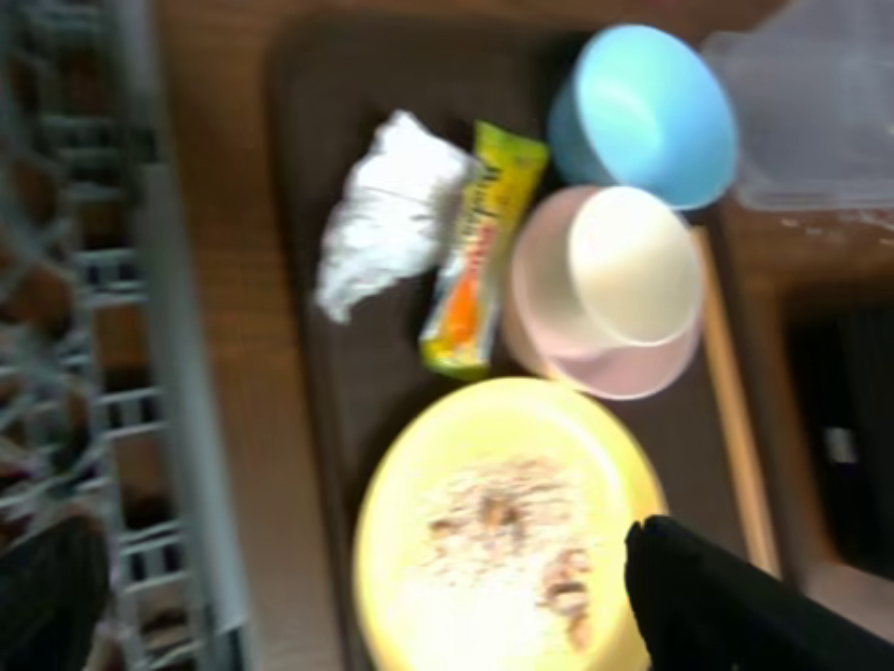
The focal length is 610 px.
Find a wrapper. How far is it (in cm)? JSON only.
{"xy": [479, 243], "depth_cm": 33.0}
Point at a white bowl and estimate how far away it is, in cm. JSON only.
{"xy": [637, 271], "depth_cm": 30.0}
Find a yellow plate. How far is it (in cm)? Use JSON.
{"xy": [509, 522], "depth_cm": 33.1}
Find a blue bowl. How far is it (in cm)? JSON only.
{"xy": [643, 114], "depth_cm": 40.5}
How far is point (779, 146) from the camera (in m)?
0.43
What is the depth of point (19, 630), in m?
0.08
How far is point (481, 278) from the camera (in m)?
0.33
